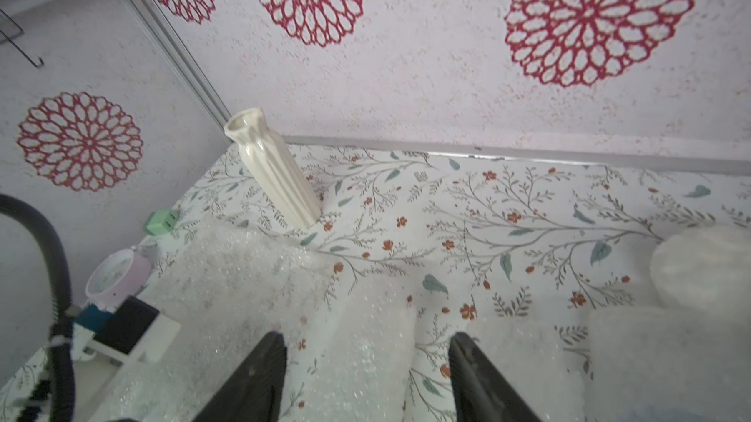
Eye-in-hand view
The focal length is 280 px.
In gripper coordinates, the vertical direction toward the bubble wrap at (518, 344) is down.
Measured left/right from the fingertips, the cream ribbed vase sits 130 mm to the left.
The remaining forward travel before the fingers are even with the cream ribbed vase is 273 mm.
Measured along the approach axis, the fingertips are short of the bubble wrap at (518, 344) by 82 mm.
